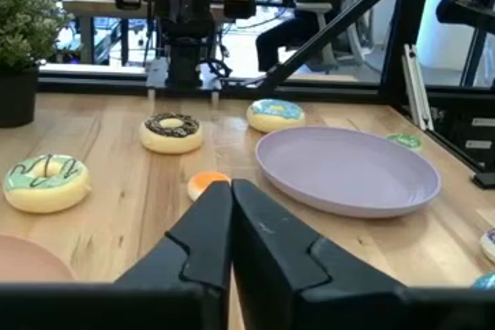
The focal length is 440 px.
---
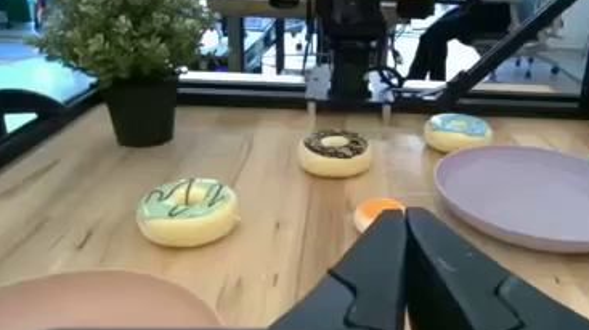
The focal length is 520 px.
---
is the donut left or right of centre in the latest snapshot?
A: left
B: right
A
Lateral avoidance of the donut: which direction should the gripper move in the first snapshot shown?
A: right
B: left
A
